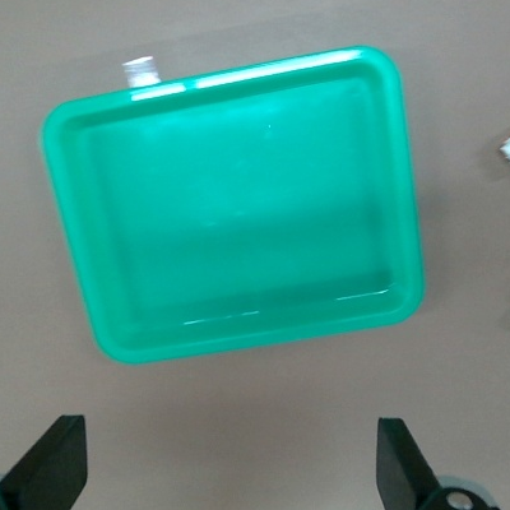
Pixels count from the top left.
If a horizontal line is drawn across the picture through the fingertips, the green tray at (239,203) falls above it.
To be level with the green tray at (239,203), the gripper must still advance 33.7 centimetres.
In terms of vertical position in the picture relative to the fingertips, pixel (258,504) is further down.
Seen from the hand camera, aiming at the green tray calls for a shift up.
